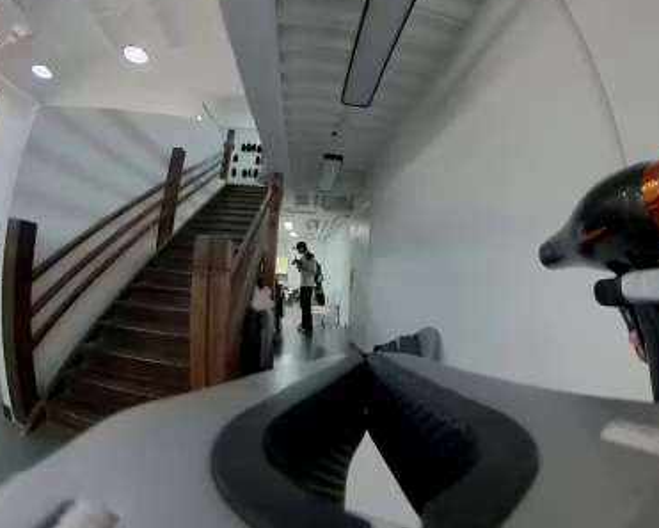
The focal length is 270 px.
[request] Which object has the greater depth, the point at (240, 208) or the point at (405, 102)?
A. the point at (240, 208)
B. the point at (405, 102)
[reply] A
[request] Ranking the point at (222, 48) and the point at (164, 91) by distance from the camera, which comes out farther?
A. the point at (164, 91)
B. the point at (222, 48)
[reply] A
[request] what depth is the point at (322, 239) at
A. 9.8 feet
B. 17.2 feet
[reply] B
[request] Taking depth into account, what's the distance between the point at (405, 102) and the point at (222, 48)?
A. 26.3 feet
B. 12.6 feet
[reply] B
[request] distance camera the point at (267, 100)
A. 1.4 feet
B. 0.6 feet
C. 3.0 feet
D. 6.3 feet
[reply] D
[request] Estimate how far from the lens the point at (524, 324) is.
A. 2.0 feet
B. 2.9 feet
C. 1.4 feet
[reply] B
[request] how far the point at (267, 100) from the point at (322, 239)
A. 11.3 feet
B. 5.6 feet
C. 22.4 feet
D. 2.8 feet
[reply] A
